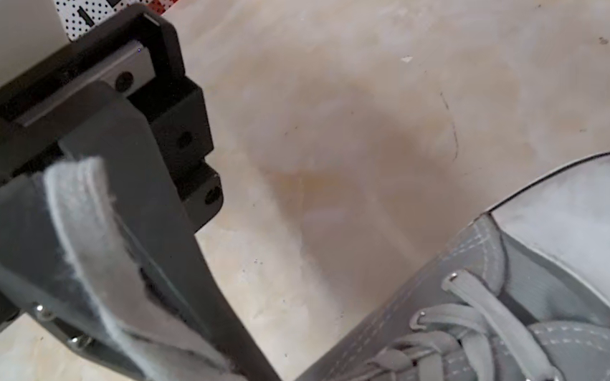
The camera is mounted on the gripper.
Which is further off, the spot at pixel column 351, row 143 or the spot at pixel column 144, row 187?
The spot at pixel column 351, row 143.
Which is further off, the spot at pixel column 607, row 188 or the spot at pixel column 419, row 16?
The spot at pixel column 419, row 16.
Which is further off, the spot at pixel column 413, row 175 or the spot at pixel column 31, row 172?
The spot at pixel column 413, row 175.
Depth of the spot at pixel column 386, row 59 from the viewer? Report lengths in inches.
12.6 inches.
How far does the spot at pixel column 419, row 16 sit from the spot at pixel column 144, row 187? Report lengths in inches.
10.5 inches.
How much is the distance from the spot at pixel column 386, row 59 to the spot at pixel column 31, row 172? Report lengths in inches.
9.9 inches.
